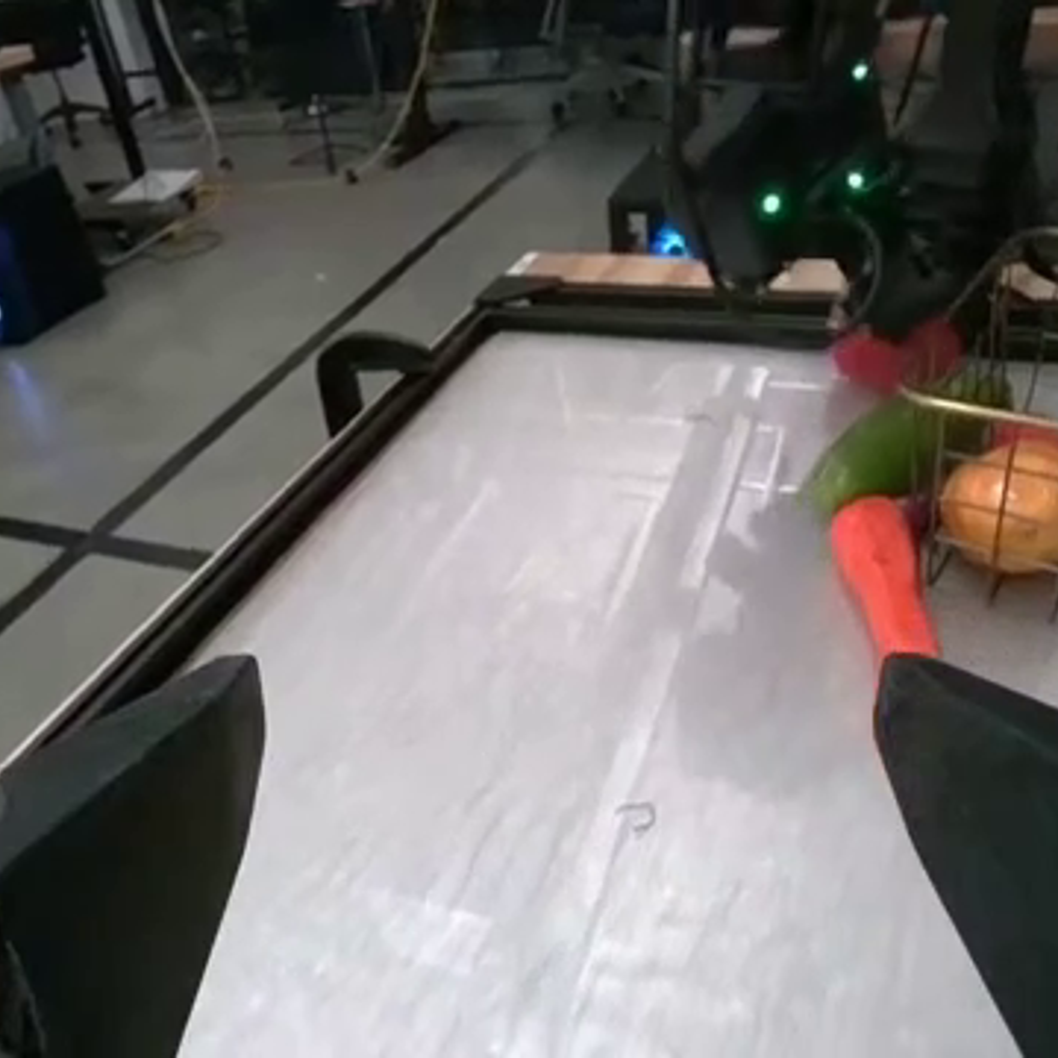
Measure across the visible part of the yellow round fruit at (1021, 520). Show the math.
True size ≈ 6.1 cm
Opposite edges: (997, 448), (1037, 568)
Apparent size = sqrt((1037 - 997)^2 + (568 - 448)^2) = 126 px
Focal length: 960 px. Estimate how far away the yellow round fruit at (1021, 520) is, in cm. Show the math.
Depth = focal length * true size / apparent size = 960 * 6.1 / 126 = 46.5 cm
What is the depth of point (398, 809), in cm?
41.3
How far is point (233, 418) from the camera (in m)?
2.45
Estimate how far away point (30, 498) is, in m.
2.27
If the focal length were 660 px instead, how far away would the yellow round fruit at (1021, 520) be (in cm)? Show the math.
Depth = focal length * true size / apparent size = 660 * 6.1 / 126 = 32.0 cm
